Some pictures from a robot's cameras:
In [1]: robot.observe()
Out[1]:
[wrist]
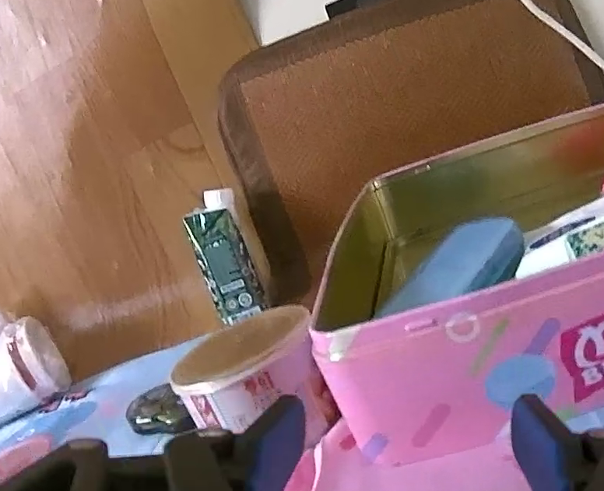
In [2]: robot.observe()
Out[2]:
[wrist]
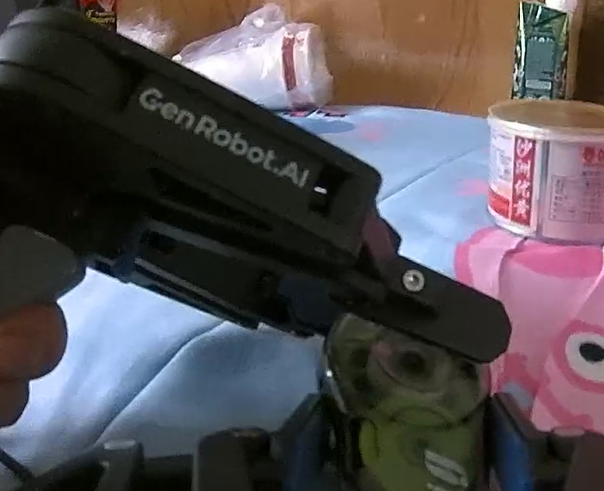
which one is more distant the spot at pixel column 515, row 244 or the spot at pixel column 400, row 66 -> The more distant is the spot at pixel column 400, row 66.
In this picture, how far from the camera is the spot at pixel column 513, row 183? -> It's 25.8 cm away.
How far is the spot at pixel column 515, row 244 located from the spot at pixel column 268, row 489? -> About 19.0 cm apart.
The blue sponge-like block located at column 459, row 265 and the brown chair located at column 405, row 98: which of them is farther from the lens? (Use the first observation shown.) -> I think the brown chair.
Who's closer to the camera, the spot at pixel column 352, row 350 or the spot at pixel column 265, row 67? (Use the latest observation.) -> the spot at pixel column 352, row 350
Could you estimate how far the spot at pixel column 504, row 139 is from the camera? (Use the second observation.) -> About 25.7 cm from the camera.
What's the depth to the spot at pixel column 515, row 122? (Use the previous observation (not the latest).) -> It's about 51.0 cm away.
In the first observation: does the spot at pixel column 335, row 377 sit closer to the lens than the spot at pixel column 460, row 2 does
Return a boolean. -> True
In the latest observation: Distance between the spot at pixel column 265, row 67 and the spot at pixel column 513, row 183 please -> Just about 34.8 cm.
